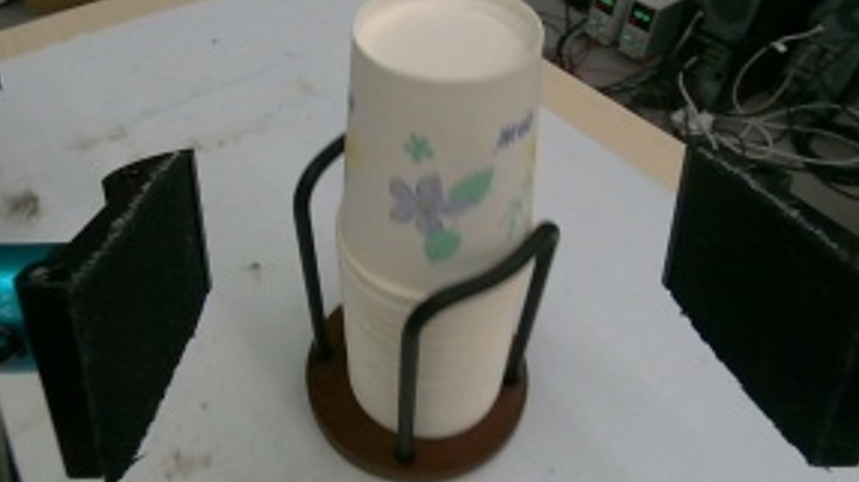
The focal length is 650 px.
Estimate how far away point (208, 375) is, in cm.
32.2
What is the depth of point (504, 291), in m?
0.23
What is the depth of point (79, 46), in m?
0.53
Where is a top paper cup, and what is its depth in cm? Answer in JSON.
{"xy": [444, 37], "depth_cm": 18.8}
